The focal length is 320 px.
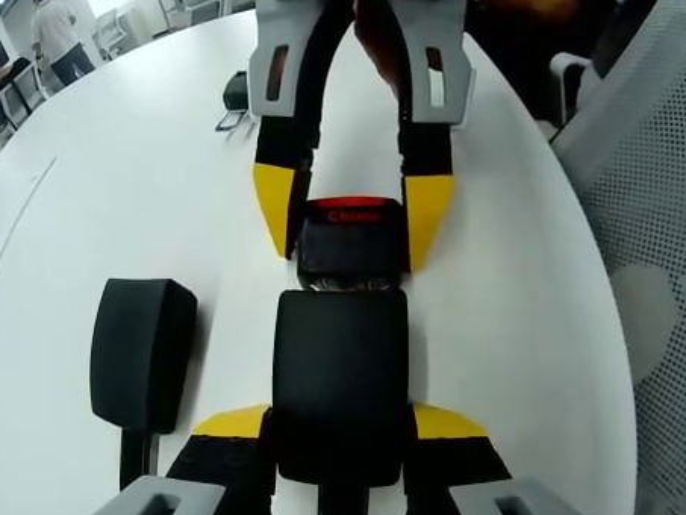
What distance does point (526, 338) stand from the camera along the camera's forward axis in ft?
0.426

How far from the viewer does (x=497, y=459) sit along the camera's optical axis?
2.56 inches

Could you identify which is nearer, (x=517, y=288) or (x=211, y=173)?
(x=517, y=288)

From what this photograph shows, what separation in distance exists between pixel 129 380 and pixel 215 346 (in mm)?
47

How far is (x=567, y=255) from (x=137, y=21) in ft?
15.582

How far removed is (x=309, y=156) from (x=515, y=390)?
0.143 meters

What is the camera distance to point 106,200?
210mm

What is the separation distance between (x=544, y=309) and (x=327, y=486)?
0.126 metres

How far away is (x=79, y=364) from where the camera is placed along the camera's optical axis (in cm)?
13.9

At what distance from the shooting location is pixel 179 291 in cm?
13.9

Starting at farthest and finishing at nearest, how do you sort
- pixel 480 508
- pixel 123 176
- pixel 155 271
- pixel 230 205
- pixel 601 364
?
1. pixel 123 176
2. pixel 230 205
3. pixel 155 271
4. pixel 601 364
5. pixel 480 508

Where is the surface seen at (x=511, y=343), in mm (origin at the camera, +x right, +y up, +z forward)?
(78, -40, 130)

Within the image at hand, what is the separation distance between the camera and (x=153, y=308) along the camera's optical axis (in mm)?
125

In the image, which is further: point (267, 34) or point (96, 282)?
point (96, 282)

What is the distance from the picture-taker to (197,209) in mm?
189

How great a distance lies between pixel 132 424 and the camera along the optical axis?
0.106 metres

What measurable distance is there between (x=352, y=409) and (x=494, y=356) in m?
0.072

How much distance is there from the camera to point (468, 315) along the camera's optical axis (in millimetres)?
140

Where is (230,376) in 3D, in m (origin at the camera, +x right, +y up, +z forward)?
(-0.051, -0.055, 0.134)

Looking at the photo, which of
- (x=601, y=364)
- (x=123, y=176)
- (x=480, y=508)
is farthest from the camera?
(x=123, y=176)

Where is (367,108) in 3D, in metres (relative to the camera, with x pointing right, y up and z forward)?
(0.019, 0.115, 0.228)

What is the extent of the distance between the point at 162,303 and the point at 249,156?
4.90 inches
